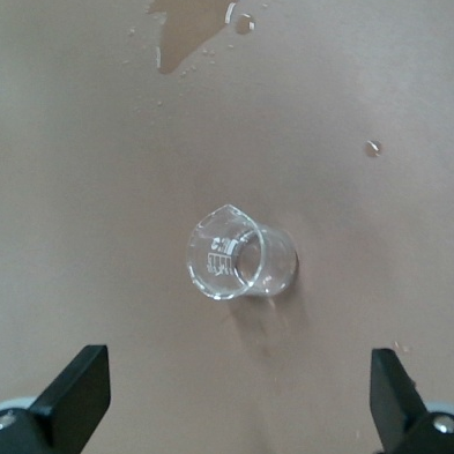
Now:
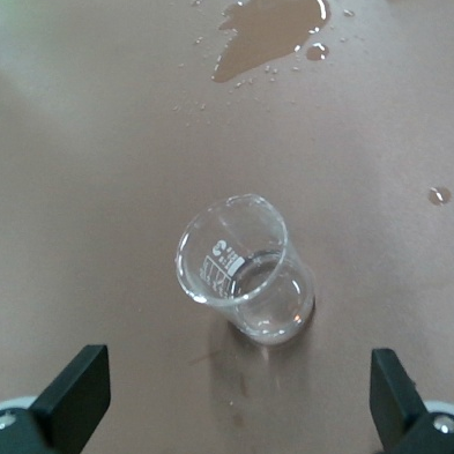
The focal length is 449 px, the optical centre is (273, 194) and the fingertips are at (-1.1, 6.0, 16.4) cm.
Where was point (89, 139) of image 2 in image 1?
[69, 153]
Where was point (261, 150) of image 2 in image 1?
[222, 136]
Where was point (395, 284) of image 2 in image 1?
[355, 232]
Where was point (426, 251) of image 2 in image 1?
[374, 200]
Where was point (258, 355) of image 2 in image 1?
[266, 304]
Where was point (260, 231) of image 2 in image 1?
[243, 226]
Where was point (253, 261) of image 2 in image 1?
[243, 238]
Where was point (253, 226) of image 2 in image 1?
[237, 225]
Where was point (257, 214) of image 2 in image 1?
[237, 221]
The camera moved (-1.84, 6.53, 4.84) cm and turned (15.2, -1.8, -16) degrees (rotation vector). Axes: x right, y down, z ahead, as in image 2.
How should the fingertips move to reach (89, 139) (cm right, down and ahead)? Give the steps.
In image 1: (69, 153)
Lens distortion: small
Without the rotation = (69, 153) rotated by (-15.2, 1.8, 16) degrees = (89, 219)
Shift in y = 219 - 139 = 80 px
Pixels from centre = 219 - 194 = 25 px
Depth = (focal length × move down - pixels from centre × move ahead) / shift = (449 × 6.53 - 25 × 4.84) / 80 = (2931.97 - 121) / 80 = 2810.97 / 80 = 35.1 cm
Right of the camera ≈ -14.5 cm
Down from the camera ≈ -4.4 cm
From the fingertips = (right, down, depth) - fingertips = (-14.5, -4.4, 35.1) - (-1.1, 6.0, 16.4) = (-13.4, -10.4, 18.7) cm
Would closing now pinch that exact spot? no
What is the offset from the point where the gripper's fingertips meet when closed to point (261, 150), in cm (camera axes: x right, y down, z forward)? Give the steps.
In image 1: (222, 136)
Lens distortion: small
Without the rotation = (222, 136) rotated by (-15.2, 1.8, 16) degrees = (238, 244)
Shift in y = 244 - 150 = 94 px
Pixels from centre = 244 - 194 = 50 px
Depth = (focal length × move down - pixels from centre × move ahead) / shift = (449 × 6.53 - 50 × 4.84) / 94 = (2931.97 - 242) / 94 = 2689.97 / 94 = 28.6 cm
Right of the camera = (x - centre x) × depth / focal length = (261 - 273) × 28.6 / 449 = -0.8 cm
Down from the camera = (y - centre y) × depth / focal length = (150 - 194) × 28.6 / 449 = -2.8 cm
From the fingertips = (right, down, depth) - fingertips = (-0.8, -2.8, 28.6) - (-1.1, 6.0, 16.4) = (0.3, -8.8, 12.2) cm
Would closing now pinch that exact spot? no
